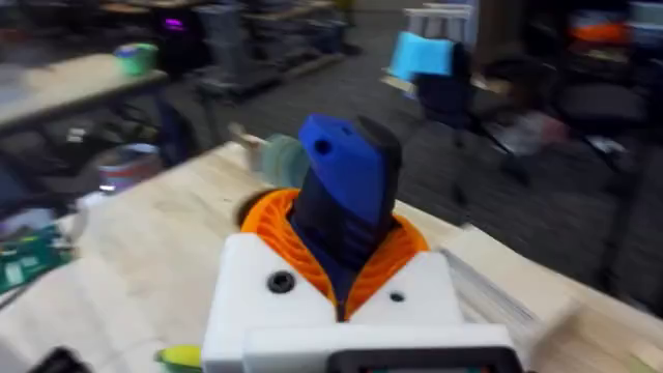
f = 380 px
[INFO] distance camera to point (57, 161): 289 centimetres
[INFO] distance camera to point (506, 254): 57 centimetres
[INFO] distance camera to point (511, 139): 274 centimetres
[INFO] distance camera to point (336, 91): 395 centimetres
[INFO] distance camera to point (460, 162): 257 centimetres
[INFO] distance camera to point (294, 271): 14 centimetres
